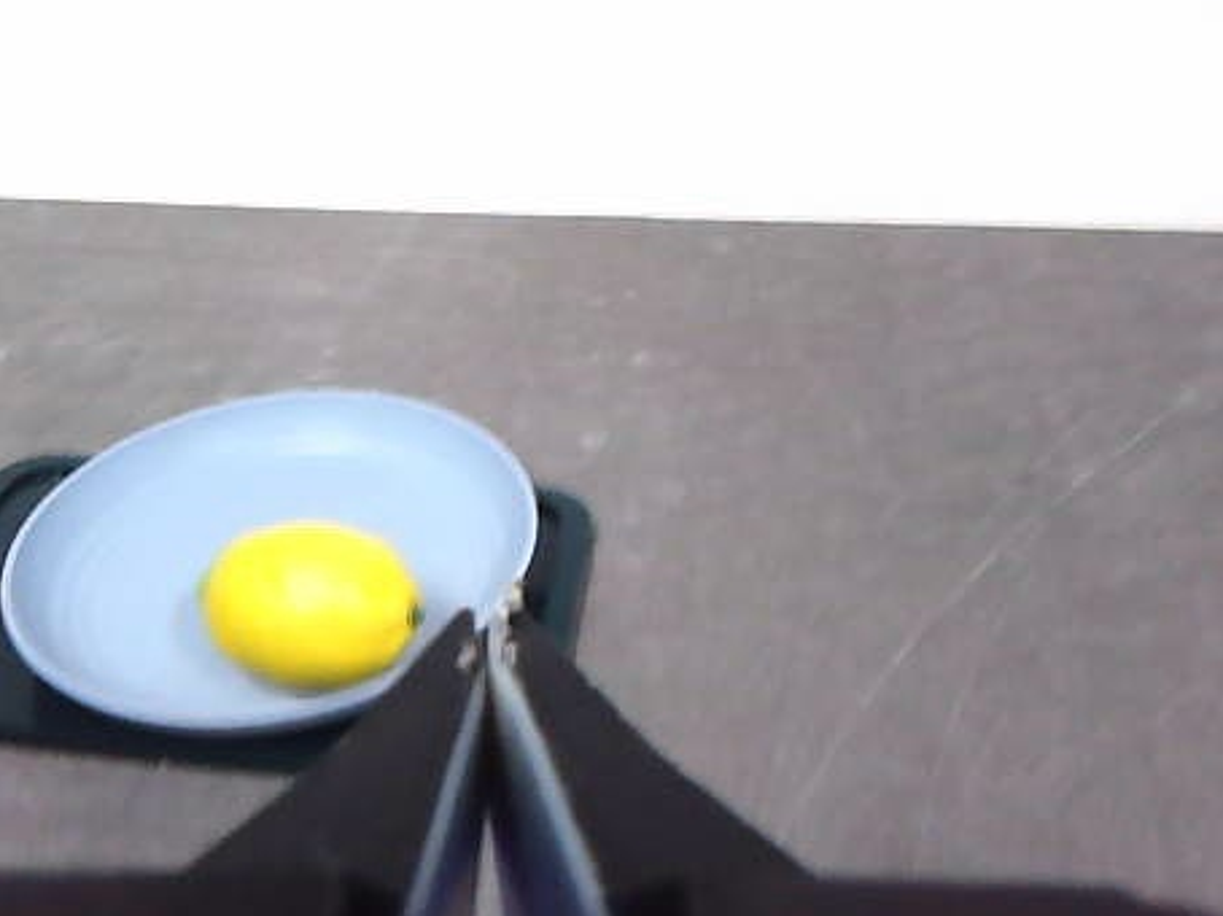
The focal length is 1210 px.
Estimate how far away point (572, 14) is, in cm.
73.9
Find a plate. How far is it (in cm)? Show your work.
Pixel: (106, 564)
Edge pixels: (1, 608), (535, 519)
Size in pixels = √((535 − 1)² + (608 − 519)²) = 541 px
True size ≈ 19.2 cm
Depth = focal length × true size / size in pixels = 1210 × 19.2 / 541 = 42.9 cm
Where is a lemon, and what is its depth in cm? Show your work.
Pixel: (311, 604)
Edge pixels: (200, 604), (418, 604)
Size in pixels = 418 − 200 = 218 px
True size ≈ 7.3 cm
Depth = focal length × true size / size in pixels = 1210 × 7.3 / 218 = 40.5 cm
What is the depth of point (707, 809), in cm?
8.8
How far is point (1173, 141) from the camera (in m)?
0.72
